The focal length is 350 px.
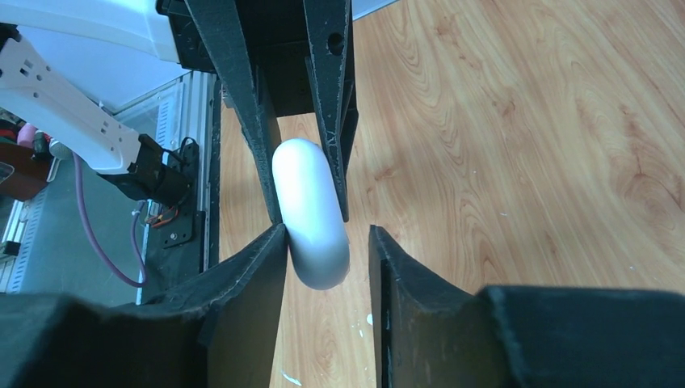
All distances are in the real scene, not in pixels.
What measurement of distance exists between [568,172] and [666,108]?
0.401 ft

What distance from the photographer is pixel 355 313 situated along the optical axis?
42.7cm

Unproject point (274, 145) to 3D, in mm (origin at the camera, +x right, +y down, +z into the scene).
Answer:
(-32, -22, 169)

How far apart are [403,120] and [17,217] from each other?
0.94 metres

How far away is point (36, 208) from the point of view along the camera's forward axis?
80.7cm

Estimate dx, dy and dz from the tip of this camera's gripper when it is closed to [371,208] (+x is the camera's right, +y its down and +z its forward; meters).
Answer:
(0.050, 0.004, 0.326)

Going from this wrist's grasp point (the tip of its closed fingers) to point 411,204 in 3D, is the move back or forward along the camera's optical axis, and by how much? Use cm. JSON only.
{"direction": "forward", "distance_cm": 30.4}

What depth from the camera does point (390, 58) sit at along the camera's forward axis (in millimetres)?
564

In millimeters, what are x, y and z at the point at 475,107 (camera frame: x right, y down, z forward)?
(186, -114, 471)

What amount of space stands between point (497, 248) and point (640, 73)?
0.881 feet

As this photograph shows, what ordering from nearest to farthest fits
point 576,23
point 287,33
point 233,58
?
point 233,58
point 287,33
point 576,23

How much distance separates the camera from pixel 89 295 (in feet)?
2.05

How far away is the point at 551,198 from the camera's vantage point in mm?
391

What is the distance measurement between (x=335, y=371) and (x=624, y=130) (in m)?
0.43

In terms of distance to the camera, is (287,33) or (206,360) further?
(287,33)

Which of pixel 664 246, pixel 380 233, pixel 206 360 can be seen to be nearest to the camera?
pixel 206 360

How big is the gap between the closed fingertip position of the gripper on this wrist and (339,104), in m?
0.06

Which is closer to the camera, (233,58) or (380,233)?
(380,233)

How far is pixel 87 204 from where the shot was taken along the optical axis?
2.403ft

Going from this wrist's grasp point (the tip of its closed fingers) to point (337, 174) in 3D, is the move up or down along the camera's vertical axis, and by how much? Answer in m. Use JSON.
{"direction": "up", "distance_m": 0.026}

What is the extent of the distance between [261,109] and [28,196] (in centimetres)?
98.3

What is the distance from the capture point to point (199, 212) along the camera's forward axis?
1.941ft

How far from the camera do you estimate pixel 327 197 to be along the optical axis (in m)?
0.14

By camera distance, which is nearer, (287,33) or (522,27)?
(287,33)

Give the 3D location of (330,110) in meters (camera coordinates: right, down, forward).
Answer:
(-0.004, -0.037, 0.155)

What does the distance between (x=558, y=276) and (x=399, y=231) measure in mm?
179

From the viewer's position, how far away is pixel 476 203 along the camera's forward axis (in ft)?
1.38
